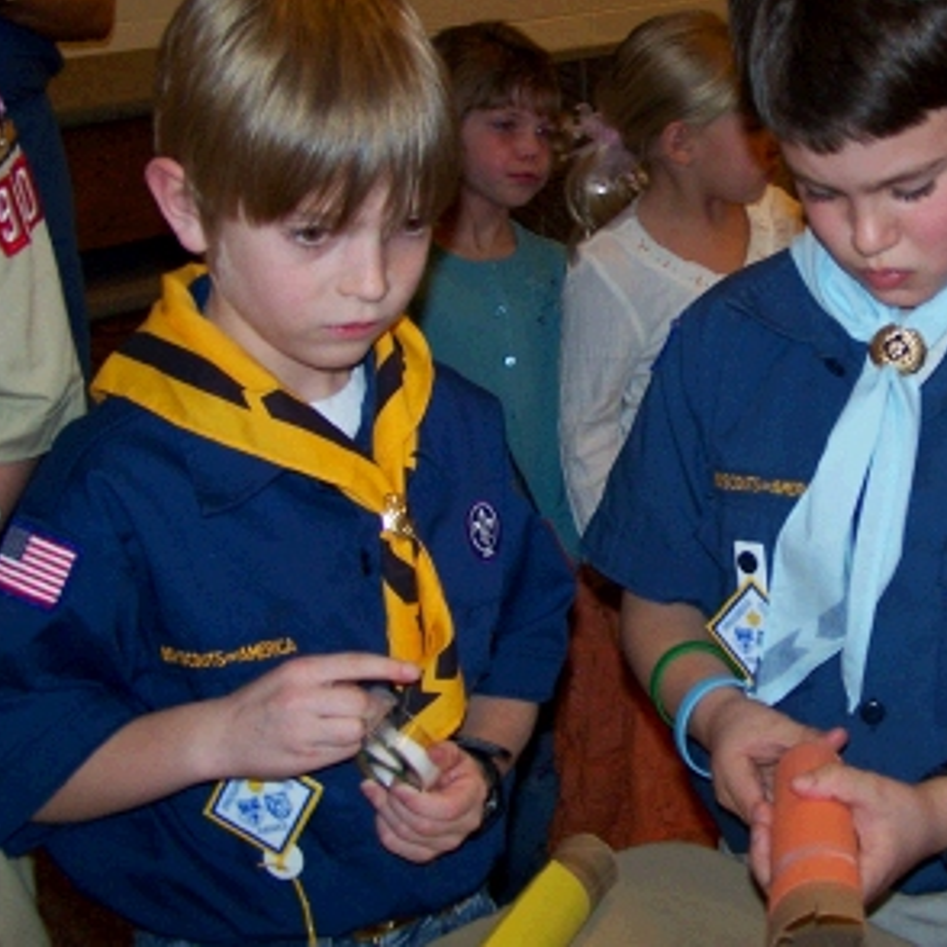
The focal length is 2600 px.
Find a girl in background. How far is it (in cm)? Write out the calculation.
Location: (610, 349)
Edges: (603, 839), (681, 14)
Apparent size = sqrt((681 - 603)^2 + (839 - 14)^2) = 829 px
Real size: about 65.6 cm
Distance from the camera = focal length * real size / apparent size = 2600 * 65.6 / 829 = 205.7 cm
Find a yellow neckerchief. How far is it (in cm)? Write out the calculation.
Location: (310, 449)
Edges: (162, 281), (465, 710)
Apparent size = sqrt((465 - 162)^2 + (710 - 281)^2) = 525 px
Real size: about 25.8 cm
Distance from the camera = focal length * real size / apparent size = 2600 * 25.8 / 525 = 127.8 cm
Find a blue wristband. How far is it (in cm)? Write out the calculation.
Location: (687, 713)
Edges: (684, 761), (716, 674)
Apparent size = sqrt((716 - 684)^2 + (761 - 674)^2) = 93 px
Real size: about 4.7 cm
Distance from the camera = focal length * real size / apparent size = 2600 * 4.7 / 93 = 131.4 cm
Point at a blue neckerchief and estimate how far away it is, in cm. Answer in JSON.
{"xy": [890, 426], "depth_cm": 130.0}
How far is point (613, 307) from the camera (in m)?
2.006
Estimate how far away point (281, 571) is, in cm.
127.5
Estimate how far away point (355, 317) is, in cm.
125.6
